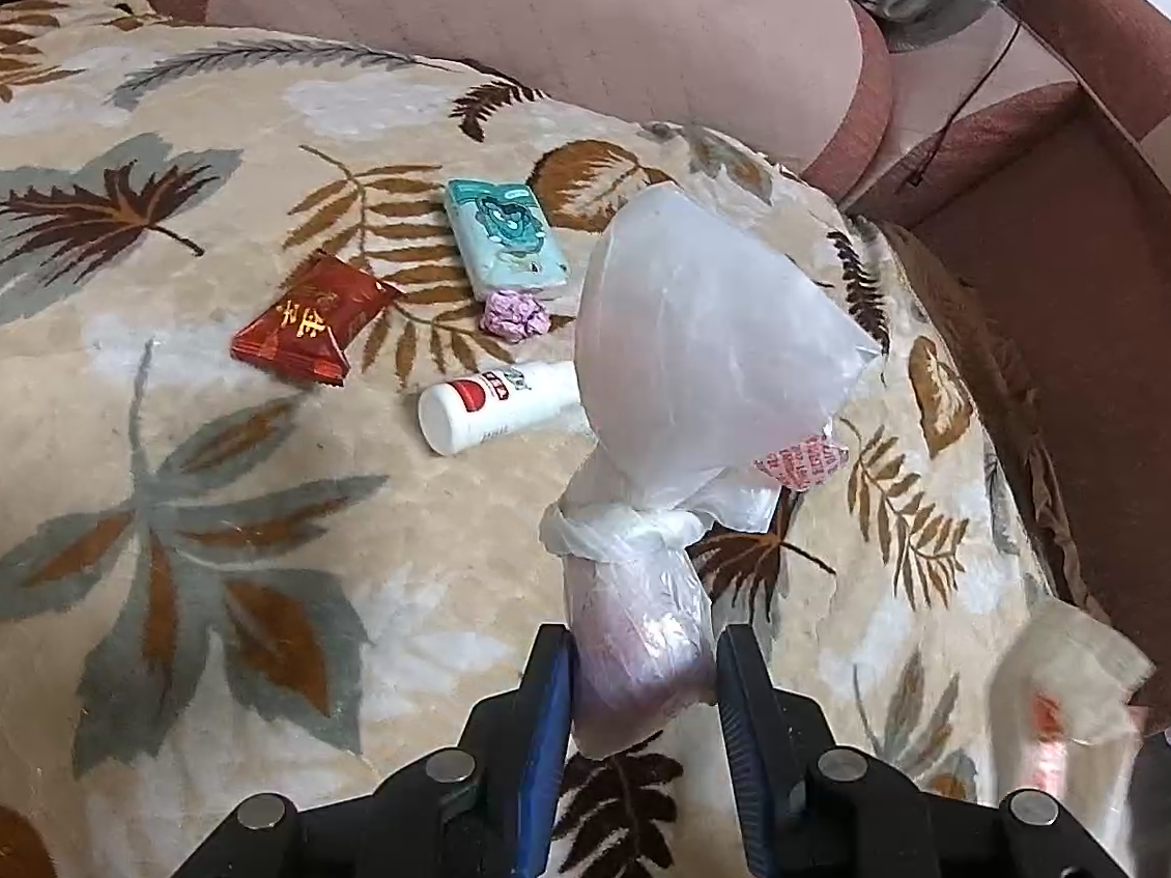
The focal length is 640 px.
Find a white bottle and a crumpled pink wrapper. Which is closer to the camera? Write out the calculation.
White bottle: at (495, 408), depth: about 25.9 cm
Crumpled pink wrapper: at (515, 315), depth: about 29.9 cm
Compare the depths: 25.9 < 29.9
Closer to the camera: white bottle
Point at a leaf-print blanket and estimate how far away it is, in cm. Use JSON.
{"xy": [134, 515], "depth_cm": 17.2}
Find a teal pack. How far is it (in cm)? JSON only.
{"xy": [506, 235], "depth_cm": 31.7}
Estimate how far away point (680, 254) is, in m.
0.09
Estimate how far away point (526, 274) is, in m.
0.32
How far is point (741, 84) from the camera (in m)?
0.53
